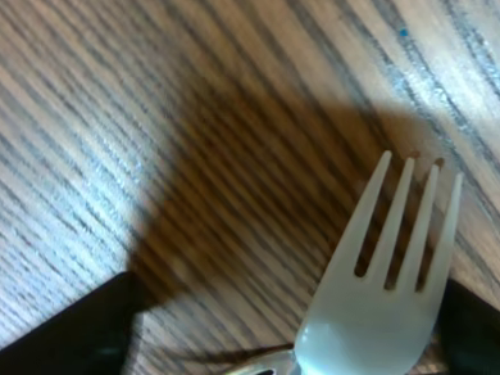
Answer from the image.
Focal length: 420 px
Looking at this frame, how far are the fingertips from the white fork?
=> 20 mm
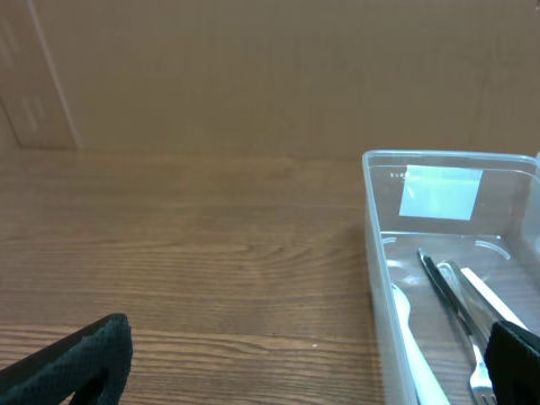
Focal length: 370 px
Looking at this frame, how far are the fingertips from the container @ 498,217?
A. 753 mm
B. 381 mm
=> B.
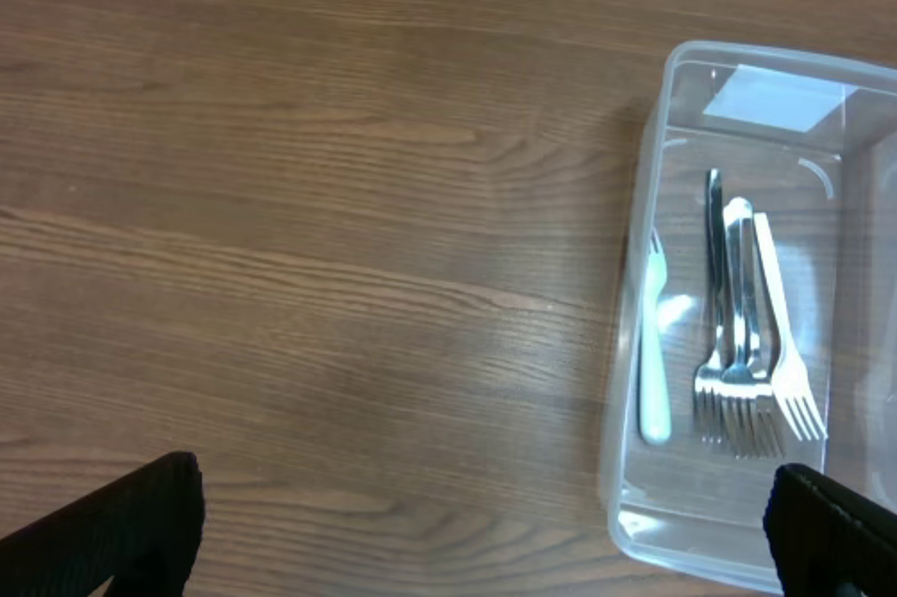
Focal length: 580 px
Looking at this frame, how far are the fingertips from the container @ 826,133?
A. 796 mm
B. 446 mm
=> B.
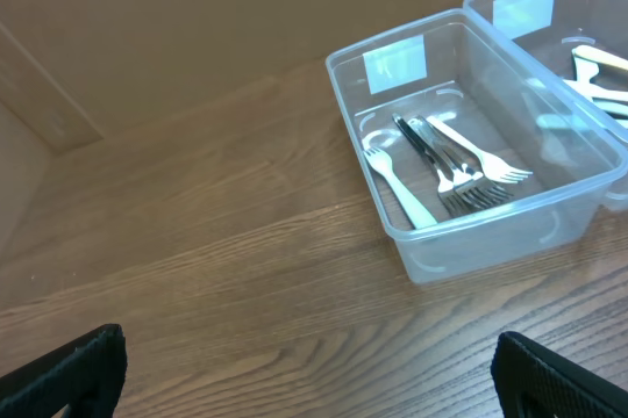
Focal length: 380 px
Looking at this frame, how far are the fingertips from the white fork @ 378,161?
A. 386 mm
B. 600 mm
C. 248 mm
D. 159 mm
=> A.
